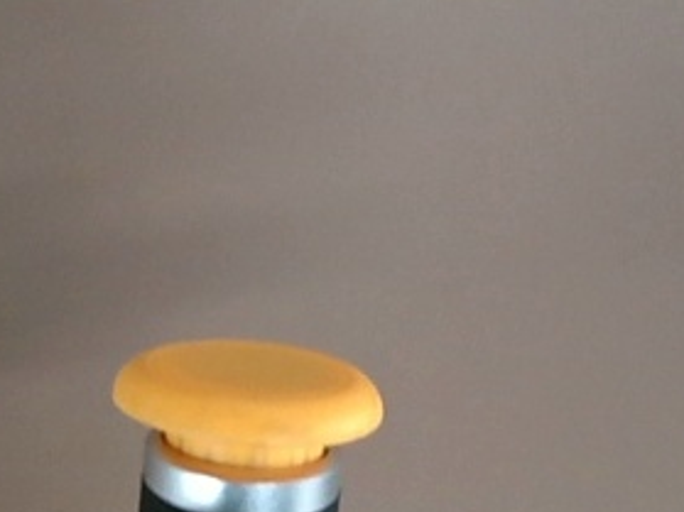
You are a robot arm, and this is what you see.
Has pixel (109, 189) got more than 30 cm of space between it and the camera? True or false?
true
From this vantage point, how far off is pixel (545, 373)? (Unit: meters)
It's 0.440 m away.
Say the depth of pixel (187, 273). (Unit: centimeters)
I'd estimate 39.1 cm.
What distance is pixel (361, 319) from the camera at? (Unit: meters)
0.413 m from the camera.
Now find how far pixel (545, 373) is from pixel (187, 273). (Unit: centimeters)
Roughly 17.1 cm.
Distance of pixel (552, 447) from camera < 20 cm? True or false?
false
